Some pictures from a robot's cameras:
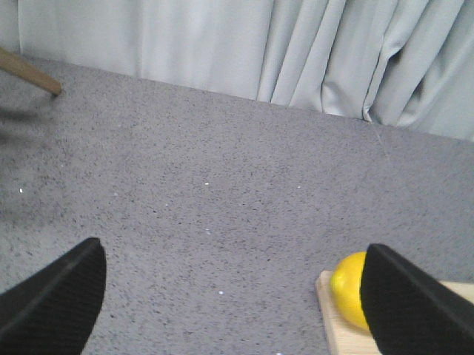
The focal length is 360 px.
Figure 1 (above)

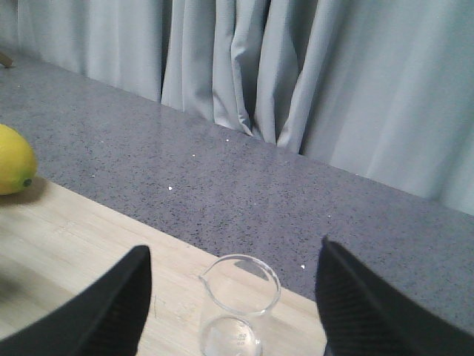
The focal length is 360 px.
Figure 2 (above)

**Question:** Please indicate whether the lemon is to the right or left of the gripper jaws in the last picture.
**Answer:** Left

